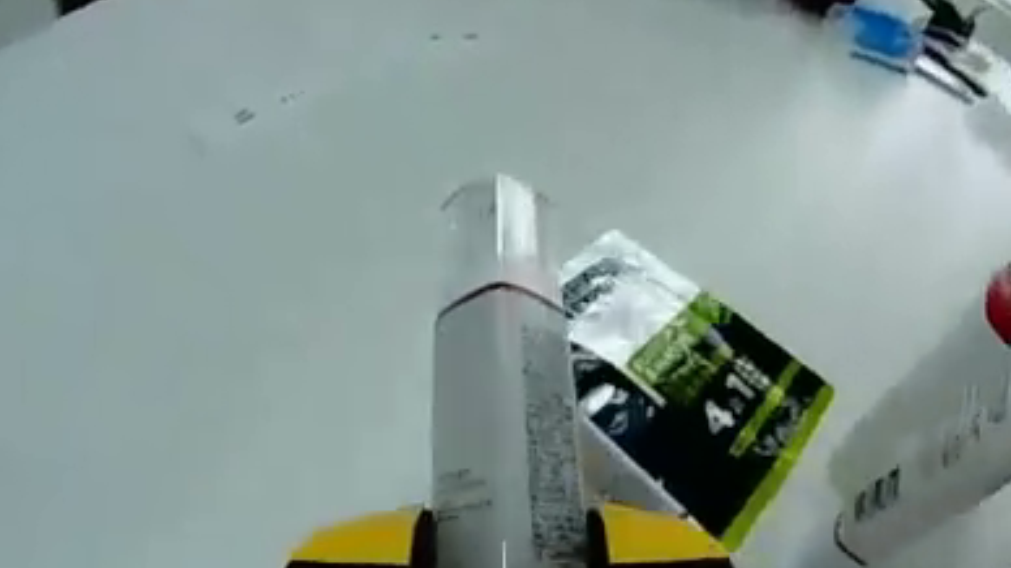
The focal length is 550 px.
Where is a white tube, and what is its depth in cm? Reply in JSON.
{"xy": [509, 514], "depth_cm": 10.5}
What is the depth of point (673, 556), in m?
0.081
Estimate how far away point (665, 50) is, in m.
0.510
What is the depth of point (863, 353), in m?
0.269
